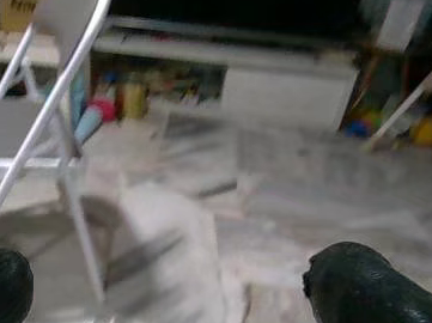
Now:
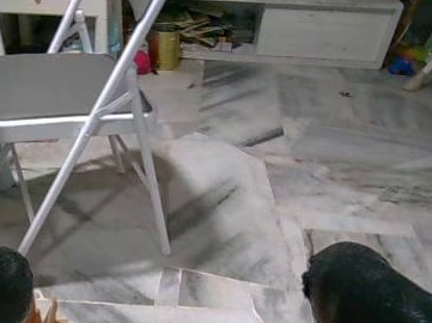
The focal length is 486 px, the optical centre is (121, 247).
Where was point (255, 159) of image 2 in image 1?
[205, 211]
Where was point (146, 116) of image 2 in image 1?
[73, 162]
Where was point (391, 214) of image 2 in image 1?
hidden
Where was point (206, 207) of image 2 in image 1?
[148, 256]
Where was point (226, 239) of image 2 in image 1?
[164, 290]
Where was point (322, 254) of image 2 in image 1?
on the gripper
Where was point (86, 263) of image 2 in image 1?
hidden
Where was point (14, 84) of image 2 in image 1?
out of view
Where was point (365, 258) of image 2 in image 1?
on the gripper
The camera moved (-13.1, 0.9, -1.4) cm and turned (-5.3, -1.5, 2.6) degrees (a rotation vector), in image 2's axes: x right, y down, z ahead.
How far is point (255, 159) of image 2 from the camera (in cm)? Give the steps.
Match in image 1: (205, 211)
Lens distortion: small
Without the rotation = (205, 211) rotated by (5.3, 1.5, -2.6) degrees = (216, 161)
Shift in x = 216 - 255 = -39 px
Pixels from centre = 216 - 121 = 95 px
Depth = (focal length · move right - pixels from centre · move ahead) / shift = (486 · (-13.1) - 95 · (-1.4)) / (-39) = (-6366.6 - (-133)) / (-39) = -6233.6 / (-39) = 159.8 cm
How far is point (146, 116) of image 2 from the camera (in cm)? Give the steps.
Match in image 1: (73, 162)
Lens distortion: small
Without the rotation = (73, 162) rotated by (5.3, 1.5, -2.6) degrees = (80, 117)
Shift in x = 80 - 146 = -66 px
Pixels from centre = 80 - 121 = -41 px
Depth = (focal length · move right - pixels from centre · move ahead) / shift = (486 · (-13.1) - (-41) · (-1.4)) / (-66) = (-6366.6 - 57.4) / (-66) = -6424 / (-66) = 97.3 cm
